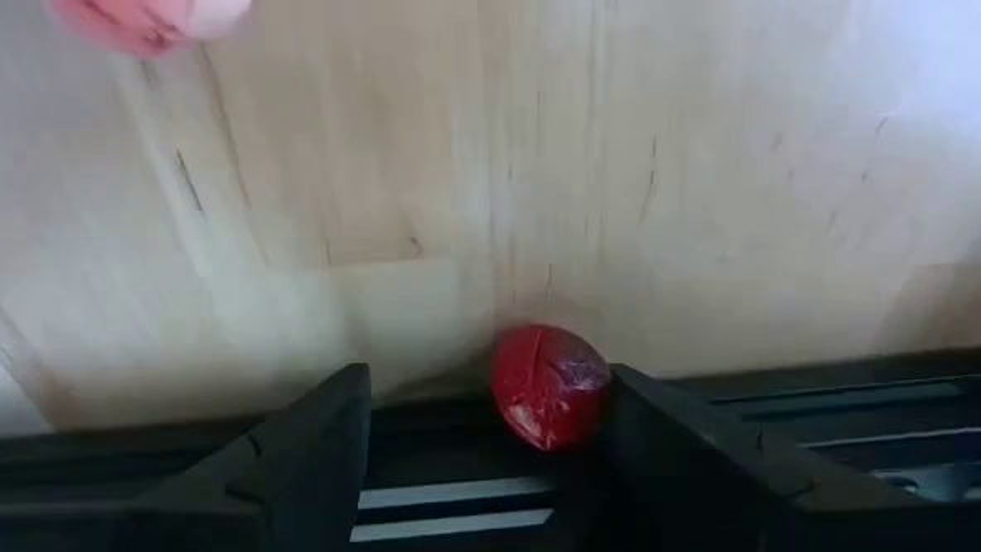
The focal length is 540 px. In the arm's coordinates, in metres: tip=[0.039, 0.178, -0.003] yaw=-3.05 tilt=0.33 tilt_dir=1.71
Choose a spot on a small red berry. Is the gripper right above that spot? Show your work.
Small red berry: pixel (550, 385)
Spot straight below the gripper: (500, 386)
Offset right in the image: about 0.008 m
Offset up in the image: about 0.009 m
Image right, in the arm's axes = (cos(yaw), sin(yaw)) = (cos(-3.05), sin(-3.05)) = (-0.996, -0.091)
Image up, in the arm's axes = (-sin(yaw), cos(yaw)) = (0.091, -0.996)
Move = offset right * image right + offset up * image up = 0.008 * (-0.996, -0.091) + 0.009 * (0.091, -0.996) = (-0.007, -0.010) m
New position = tip + move = (0.039, 0.178) + (-0.007, -0.010) = (0.032, 0.168) m
Length of the move = sqrt((-0.007)^2 + (-0.010)^2) = 0.012 m
Lined up (within 0.02 m)? 0.012 < 0.02, so yes
